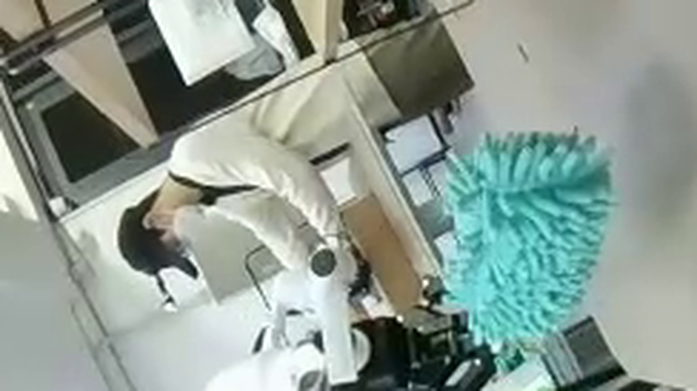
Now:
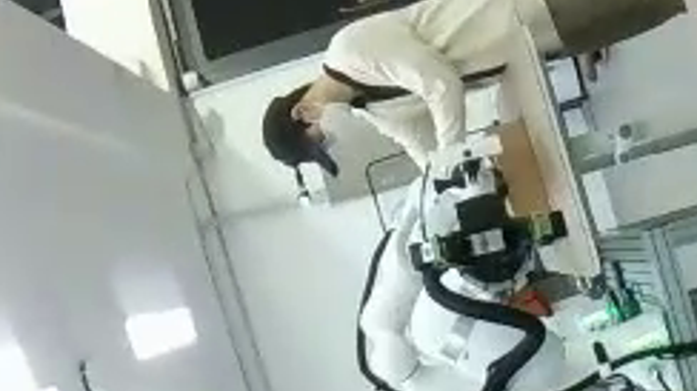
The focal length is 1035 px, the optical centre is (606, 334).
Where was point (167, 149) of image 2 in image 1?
[45, 279]
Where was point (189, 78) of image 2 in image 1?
[56, 203]
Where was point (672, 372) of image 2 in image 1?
out of view
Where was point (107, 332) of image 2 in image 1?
out of view
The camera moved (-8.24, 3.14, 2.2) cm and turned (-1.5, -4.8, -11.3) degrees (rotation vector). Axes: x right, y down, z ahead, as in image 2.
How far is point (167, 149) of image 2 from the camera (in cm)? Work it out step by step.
In image 1: (45, 279)
Lens distortion: too large to triangulate
Estimated depth ≈ 508.7 cm
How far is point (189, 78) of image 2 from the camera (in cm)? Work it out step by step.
In image 1: (56, 203)
Lens distortion: too large to triangulate
Estimated depth ≈ 552.3 cm
